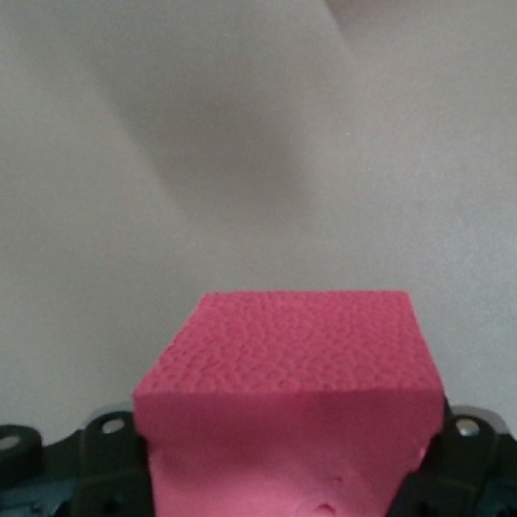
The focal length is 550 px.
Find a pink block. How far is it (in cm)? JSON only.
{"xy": [291, 406], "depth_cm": 10.8}
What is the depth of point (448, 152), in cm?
27.6
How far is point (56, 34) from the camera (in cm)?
26.0
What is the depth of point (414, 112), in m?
0.271
